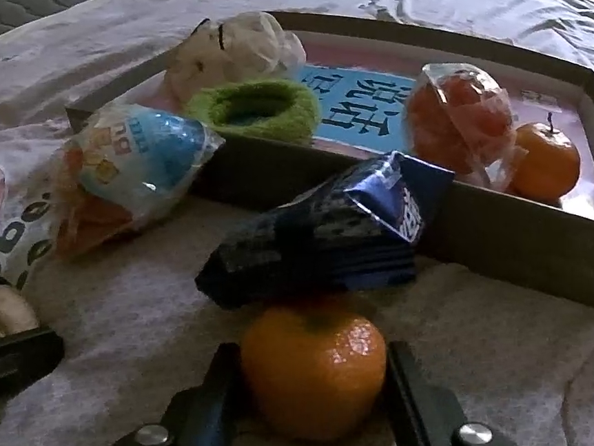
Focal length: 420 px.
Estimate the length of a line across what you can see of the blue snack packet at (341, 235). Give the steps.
Actual span ~ 8.1 cm
Edge pixels: (197, 284), (439, 203)
Span in pixels = sqrt((439 - 197)**2 + (284 - 203)**2) = 255 px
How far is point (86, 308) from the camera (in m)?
0.143
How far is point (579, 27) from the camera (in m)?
0.441
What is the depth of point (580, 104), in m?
0.264
